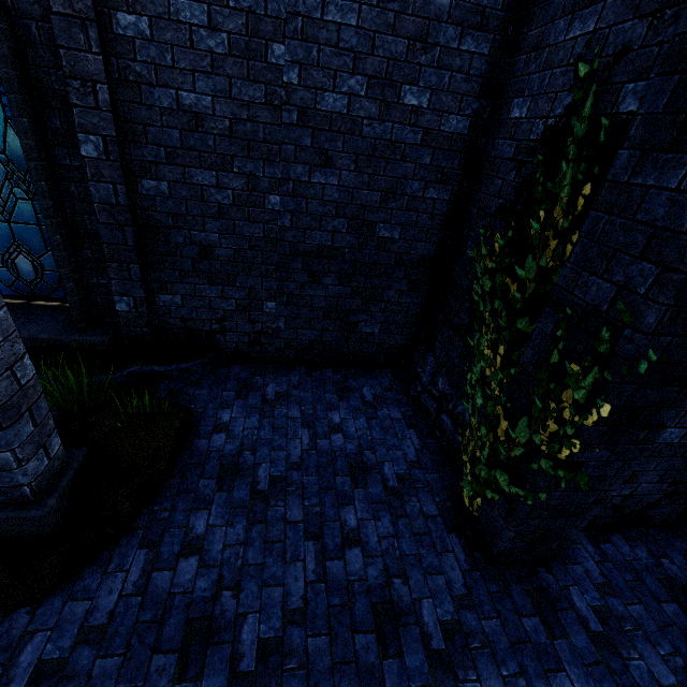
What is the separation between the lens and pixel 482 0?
3658 mm

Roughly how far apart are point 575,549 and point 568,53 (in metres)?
4.84

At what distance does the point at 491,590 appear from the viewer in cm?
320

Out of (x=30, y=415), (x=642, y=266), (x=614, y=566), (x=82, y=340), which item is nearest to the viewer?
(x=642, y=266)

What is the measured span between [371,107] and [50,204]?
389cm

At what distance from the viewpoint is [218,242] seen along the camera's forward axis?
15.1 ft

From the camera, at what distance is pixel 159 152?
13.2ft

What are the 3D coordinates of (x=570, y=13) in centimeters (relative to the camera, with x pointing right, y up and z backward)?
(202, 293, -305)

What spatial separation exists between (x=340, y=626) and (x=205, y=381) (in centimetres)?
358

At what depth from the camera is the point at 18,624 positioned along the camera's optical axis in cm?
255

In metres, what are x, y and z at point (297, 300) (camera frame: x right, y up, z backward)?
(-0.69, 0.66, -5.20)

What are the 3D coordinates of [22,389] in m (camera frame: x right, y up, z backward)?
(-2.40, -0.34, -2.56)

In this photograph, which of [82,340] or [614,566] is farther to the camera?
[82,340]

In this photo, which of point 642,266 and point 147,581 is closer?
point 642,266

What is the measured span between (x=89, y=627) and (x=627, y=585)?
15.8 feet

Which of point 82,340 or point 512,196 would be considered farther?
point 82,340

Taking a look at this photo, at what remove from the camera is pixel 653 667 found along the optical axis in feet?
9.37

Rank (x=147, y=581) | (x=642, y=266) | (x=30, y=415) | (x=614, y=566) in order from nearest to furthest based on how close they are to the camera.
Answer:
1. (x=642, y=266)
2. (x=30, y=415)
3. (x=147, y=581)
4. (x=614, y=566)

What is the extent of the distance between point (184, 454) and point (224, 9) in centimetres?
474

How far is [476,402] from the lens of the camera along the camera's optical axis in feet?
11.5

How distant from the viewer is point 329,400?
517 cm

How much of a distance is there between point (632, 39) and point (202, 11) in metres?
3.80

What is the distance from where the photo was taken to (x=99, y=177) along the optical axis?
401cm
